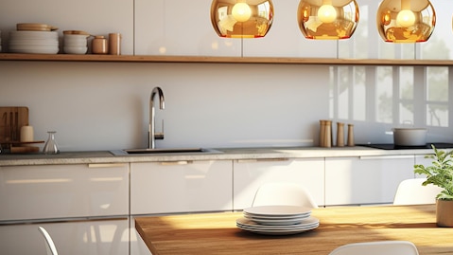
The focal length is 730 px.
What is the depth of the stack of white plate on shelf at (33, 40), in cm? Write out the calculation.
Opposite edges: (9, 37), (58, 39)
Physical span ≈ 30.6 cm
Span in pixels = √((58 - 9)² + (39 - 37)²) = 49 px
Depth = focal length × physical span / span in pixels = 730 × 30.6 / 49 = 455.9 cm
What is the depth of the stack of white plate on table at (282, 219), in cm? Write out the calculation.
Opposite edges: (236, 220), (318, 220)
Physical span ≈ 30.9 cm
Span in pixels = 318 - 236 = 82 px
Depth = focal length × physical span / span in pixels = 730 × 30.9 / 82 = 275.1 cm
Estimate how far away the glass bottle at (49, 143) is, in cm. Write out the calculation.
Opposite edges: (50, 130), (50, 154)
Physical span ≈ 14.7 cm
Span in pixels = 154 - 130 = 24 px
Depth = focal length × physical span / span in pixels = 730 × 14.7 / 24 = 447.1 cm
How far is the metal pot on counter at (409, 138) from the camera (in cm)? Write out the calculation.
Opposite edges: (393, 137), (426, 137)
Physical span ≈ 23.9 cm
Span in pixels = 426 - 393 = 33 px
Depth = focal length × physical span / span in pixels = 730 × 23.9 / 33 = 528.7 cm
